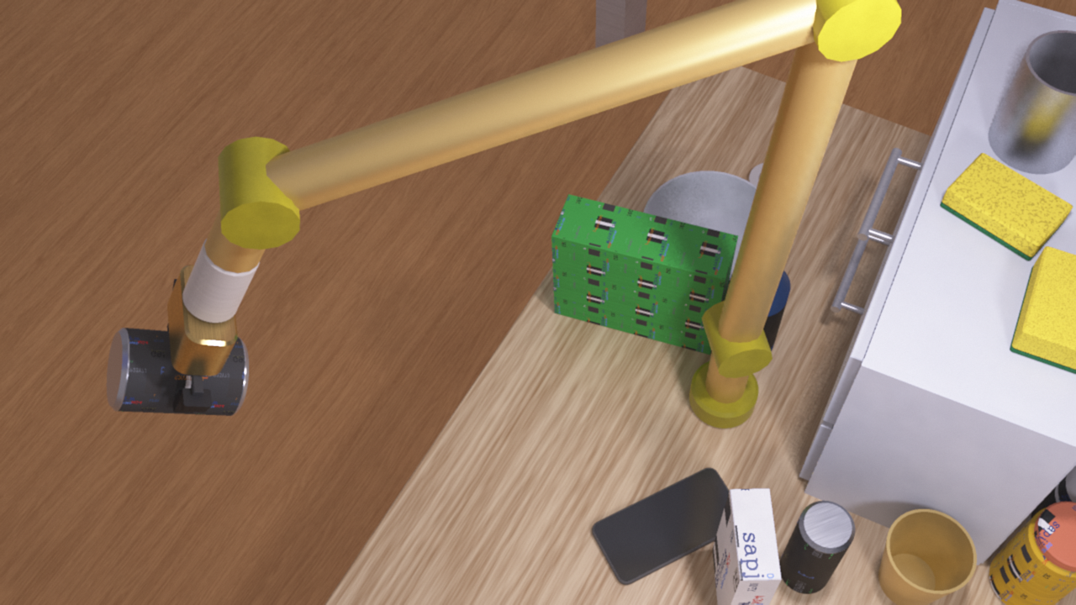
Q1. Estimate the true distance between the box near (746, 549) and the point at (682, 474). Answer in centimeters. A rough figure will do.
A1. 23 cm.

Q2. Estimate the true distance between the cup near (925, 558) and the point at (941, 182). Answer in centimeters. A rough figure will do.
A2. 40 cm.

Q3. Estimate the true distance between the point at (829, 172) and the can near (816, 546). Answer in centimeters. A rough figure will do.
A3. 58 cm.

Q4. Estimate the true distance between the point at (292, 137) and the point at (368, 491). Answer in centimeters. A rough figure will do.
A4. 95 cm.

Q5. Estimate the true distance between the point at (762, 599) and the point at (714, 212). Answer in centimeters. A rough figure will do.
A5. 54 cm.

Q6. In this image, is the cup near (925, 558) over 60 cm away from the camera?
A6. Yes.

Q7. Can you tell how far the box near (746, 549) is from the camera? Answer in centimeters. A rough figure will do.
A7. 99 cm.

